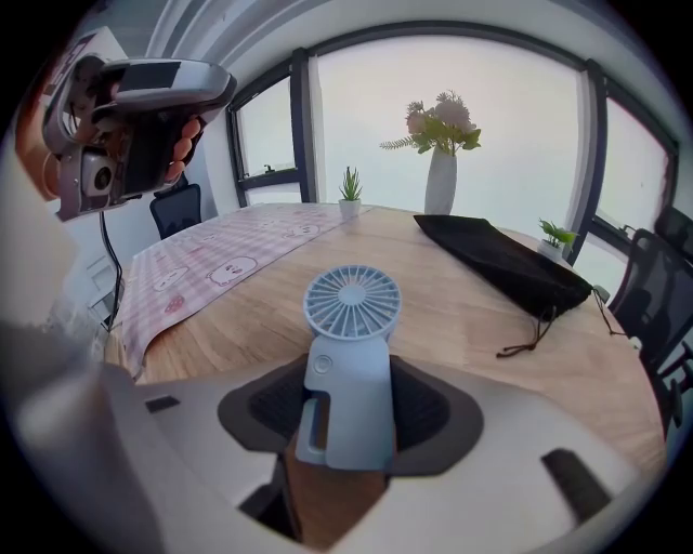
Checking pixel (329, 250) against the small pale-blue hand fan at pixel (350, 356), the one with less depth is the small pale-blue hand fan at pixel (350, 356).
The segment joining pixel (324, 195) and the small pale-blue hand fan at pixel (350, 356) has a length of 124 centimetres.
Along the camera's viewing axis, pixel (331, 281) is 12 centimetres out.
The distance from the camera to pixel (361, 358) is 8 centimetres.
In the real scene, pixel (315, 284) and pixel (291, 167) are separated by 135 centimetres, point to point.
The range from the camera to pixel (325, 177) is 105 centimetres.
